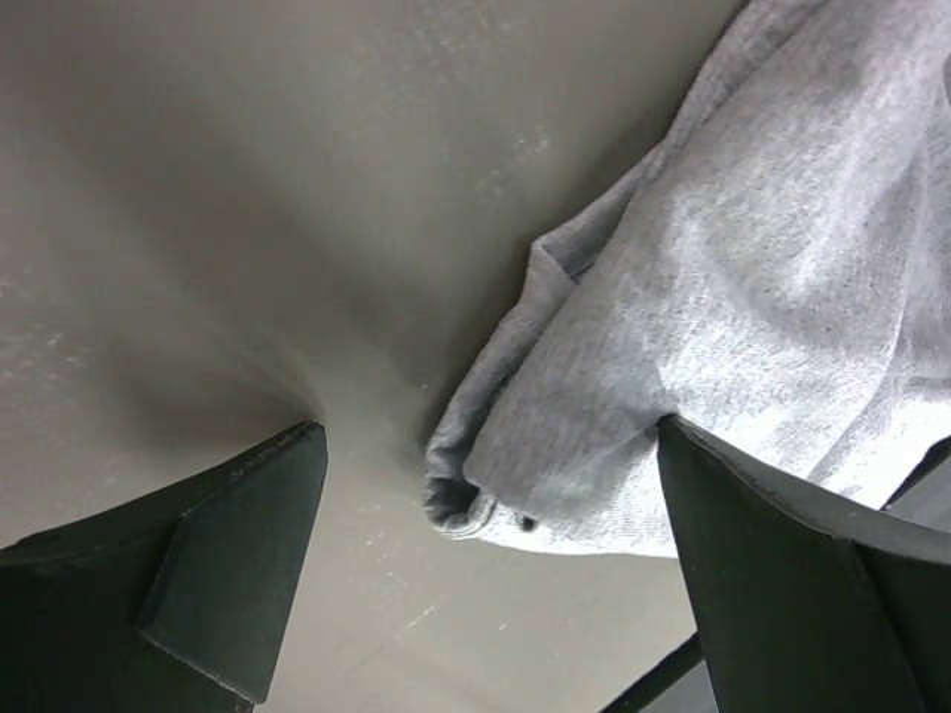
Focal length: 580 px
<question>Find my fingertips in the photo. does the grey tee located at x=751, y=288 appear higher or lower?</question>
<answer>higher</answer>
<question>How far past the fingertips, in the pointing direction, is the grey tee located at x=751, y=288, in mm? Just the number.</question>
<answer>19</answer>
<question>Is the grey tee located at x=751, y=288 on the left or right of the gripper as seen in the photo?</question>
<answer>right</answer>
